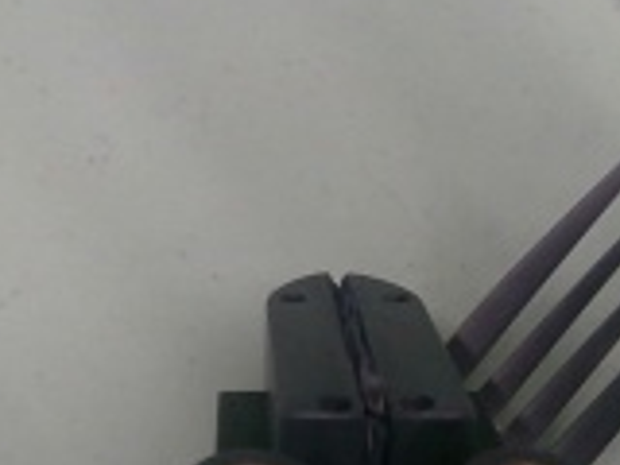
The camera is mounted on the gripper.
Q: If I'm looking through this camera, how far away is the point at (x=238, y=110), in centimeters? Just the number.
A: 12.5
Q: Now find how far the point at (x=517, y=56) is from the point at (x=308, y=393). (Unit: centimeters) Just the number.
A: 7.3
Q: Along the viewing direction, how far away is the point at (x=583, y=36), in centimeters? Just the number.
A: 13.2
Q: For the log: distance between the point at (x=517, y=94) and the point at (x=296, y=29), in centimeters? Just the number.
A: 3.4
Q: Let me know the depth of the point at (x=501, y=153). (Unit: centimeters) Just the number.
A: 12.5
Q: The point at (x=517, y=56) closer than 5 cm to the lens? Answer yes or no.
A: no
Q: Please verify whether the lens is less than 3 cm from the point at (x=308, y=393). Answer yes or no.
A: no
